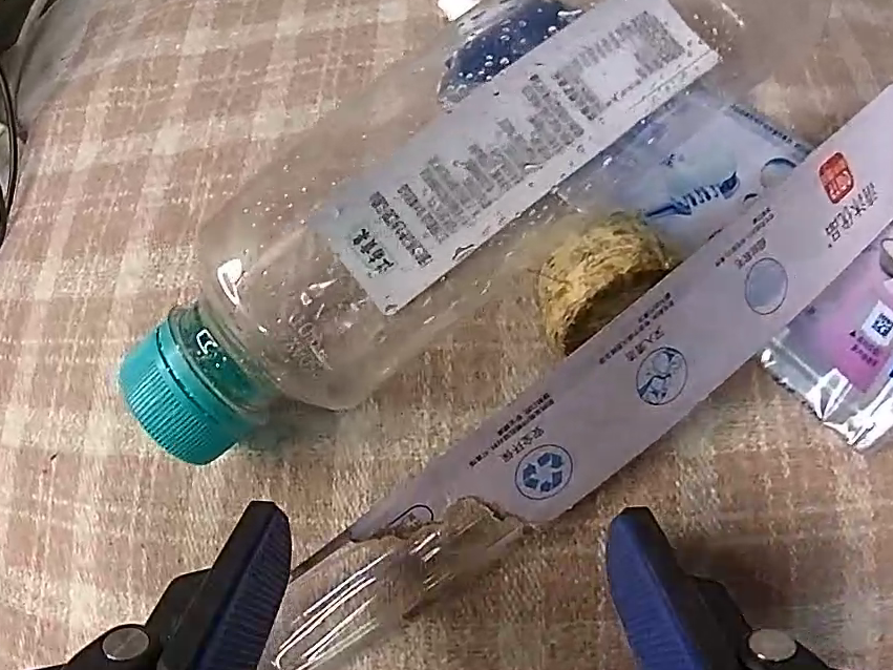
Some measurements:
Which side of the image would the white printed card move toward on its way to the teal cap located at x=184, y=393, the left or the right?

left

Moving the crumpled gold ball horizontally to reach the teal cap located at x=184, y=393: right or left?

left

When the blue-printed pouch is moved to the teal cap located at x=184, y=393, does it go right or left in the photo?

left

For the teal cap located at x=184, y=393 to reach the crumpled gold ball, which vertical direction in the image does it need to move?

up

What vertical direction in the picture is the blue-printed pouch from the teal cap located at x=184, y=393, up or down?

up

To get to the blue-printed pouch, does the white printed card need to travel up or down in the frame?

up

